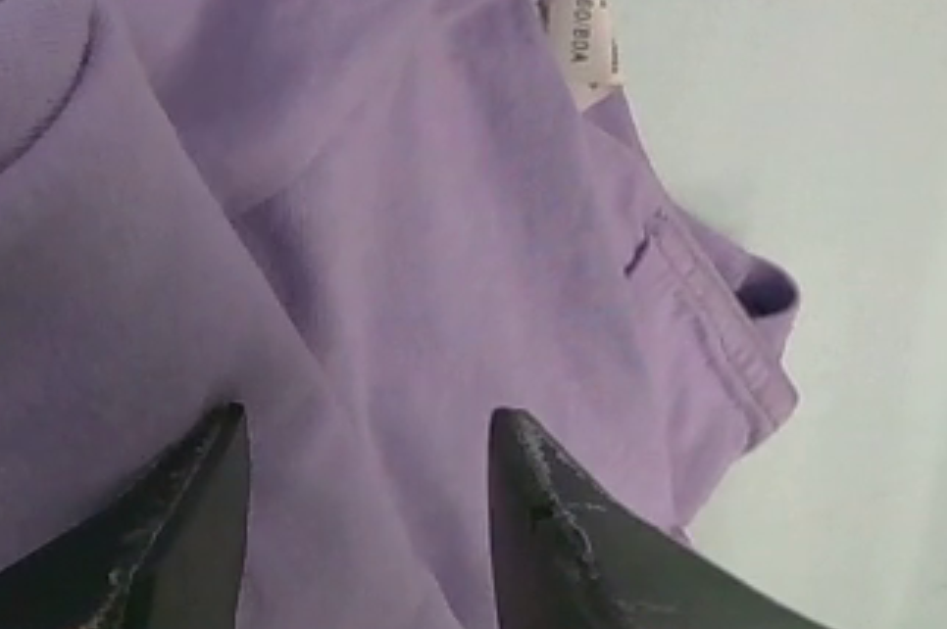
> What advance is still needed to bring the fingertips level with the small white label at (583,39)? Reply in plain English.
The gripper's remaining advance to be level with the small white label at (583,39) is 102 mm.
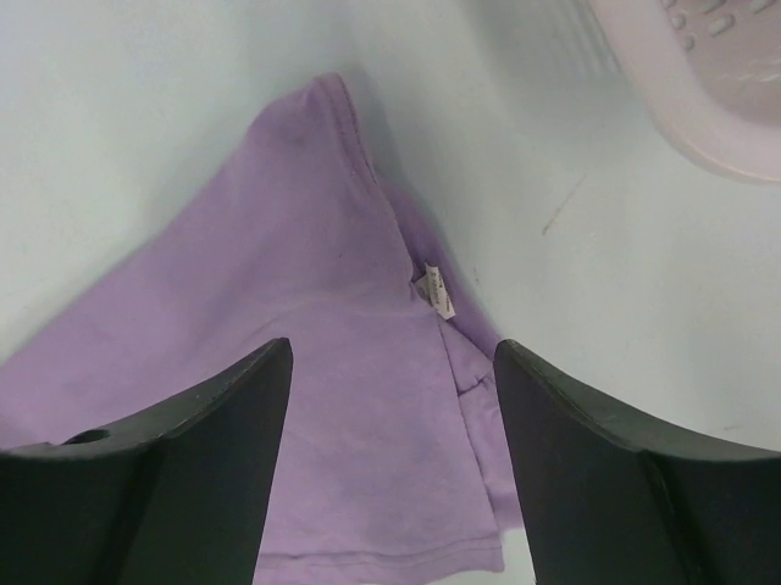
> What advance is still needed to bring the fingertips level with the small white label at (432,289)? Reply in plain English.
The gripper's remaining advance to be level with the small white label at (432,289) is 70 mm.
